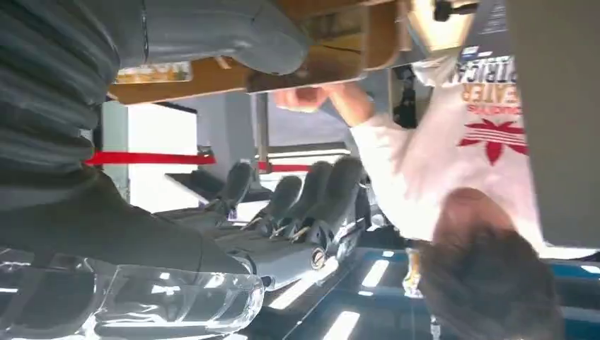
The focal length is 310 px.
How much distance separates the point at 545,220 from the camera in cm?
18.1

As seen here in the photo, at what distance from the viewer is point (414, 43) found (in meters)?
0.454

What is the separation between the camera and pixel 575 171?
18.6 cm

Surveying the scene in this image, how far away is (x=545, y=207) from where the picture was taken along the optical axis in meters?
0.184

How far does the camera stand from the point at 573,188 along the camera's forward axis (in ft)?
0.600

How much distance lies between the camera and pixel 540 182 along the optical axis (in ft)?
0.623

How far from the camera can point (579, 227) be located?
0.175 meters
